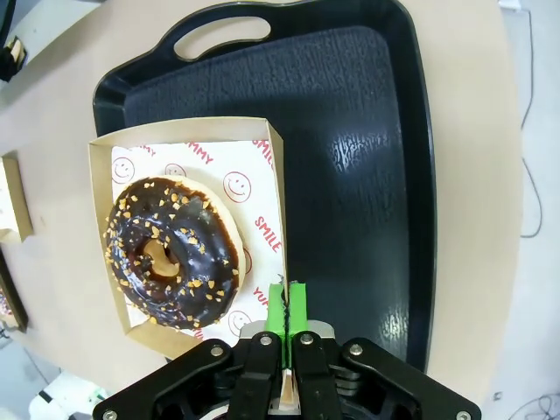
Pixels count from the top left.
<question>Does the gap between the lens and the box at (188, 140) exceed 7 cm? Reply YES or NO.</question>
<answer>YES.</answer>
<question>i need the depth for the spot at (74, 363)</question>
<answer>50.6 cm.</answer>
<question>The spot at (171, 113) — depth?</question>
<answer>26.3 cm.</answer>
<question>Can you tell me which is farther away, the spot at (440, 141) or the spot at (482, 394)?</question>
<answer>The spot at (482, 394).</answer>
